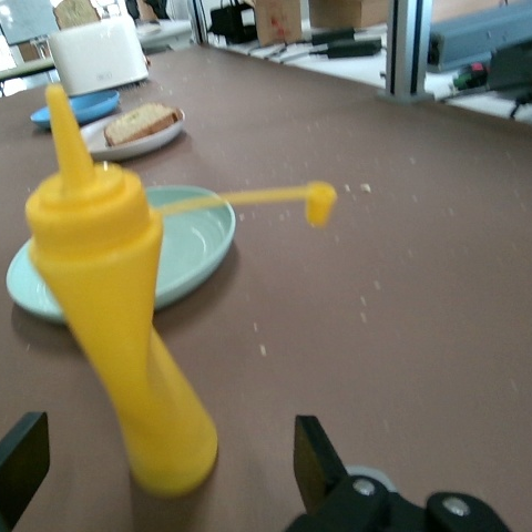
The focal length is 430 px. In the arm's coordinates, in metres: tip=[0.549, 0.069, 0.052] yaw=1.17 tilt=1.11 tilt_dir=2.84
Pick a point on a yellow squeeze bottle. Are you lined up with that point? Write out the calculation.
Yellow squeeze bottle: at (95, 227)
Spot straight below the gripper: (206, 502)
Error right in the image ≈ -0.004 m
Error up in the image ≈ 0.010 m
Image right, in the arm's axes = (cos(yaw), sin(yaw)) = (cos(1.17), sin(1.17)) = (0.390, 0.921)
Image up, in the arm's axes = (-sin(yaw), cos(yaw)) = (-0.921, 0.390)
Move = error right · image right + error up · image up = -0.004 · (0.390, 0.921) + 0.010 · (-0.921, 0.390) = (-0.011, 0.000) m
Target = tip + move = (0.549, 0.069) + (-0.011, 0.000) = (0.538, 0.069) m
Distance to move = √((-0.011)² + 0.000²) = 0.011 m
Lined up (within 0.02 m)? 0.011 < 0.02, so yes
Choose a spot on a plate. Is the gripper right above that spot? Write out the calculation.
Plate: at (196, 243)
Spot straight below the gripper: (206, 502)
Error right in the image ≈ -0.002 m
Error up in the image ≈ 0.220 m
Image right, in the arm's axes = (cos(yaw), sin(yaw)) = (cos(1.17), sin(1.17)) = (0.390, 0.921)
Image up, in the arm's axes = (-sin(yaw), cos(yaw)) = (-0.921, 0.390)
Move = error right · image right + error up · image up = -0.002 · (0.390, 0.921) + 0.220 · (-0.921, 0.390) = (-0.203, 0.084) m
Target = tip + move = (0.549, 0.069) + (-0.203, 0.084) = (0.346, 0.153) m
Distance to move = √((-0.203)² + 0.084²) = 0.220 m
Lined up (within 0.02 m)? 0.220 ≥ 0.02, so no
